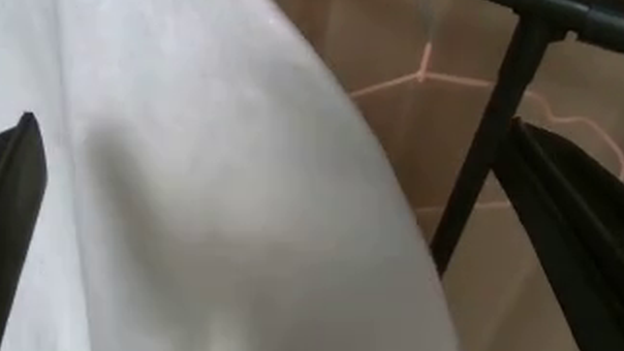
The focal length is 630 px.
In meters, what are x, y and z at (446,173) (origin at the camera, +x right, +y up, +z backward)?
(0.163, 0.004, -0.815)

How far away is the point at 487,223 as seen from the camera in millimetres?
819

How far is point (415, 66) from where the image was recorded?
0.758m

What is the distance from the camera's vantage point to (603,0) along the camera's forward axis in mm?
396

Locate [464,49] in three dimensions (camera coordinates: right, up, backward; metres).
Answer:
(0.161, 0.138, -0.710)

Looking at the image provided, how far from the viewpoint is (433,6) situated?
0.711 metres

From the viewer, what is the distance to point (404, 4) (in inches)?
28.30

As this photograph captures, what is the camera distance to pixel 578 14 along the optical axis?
0.401 m

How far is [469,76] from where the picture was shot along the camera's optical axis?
72.3cm

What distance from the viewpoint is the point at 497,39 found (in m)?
0.690

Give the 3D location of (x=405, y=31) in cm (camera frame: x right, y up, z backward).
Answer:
(10.3, 16.4, -73.2)

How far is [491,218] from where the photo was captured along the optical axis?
814 mm
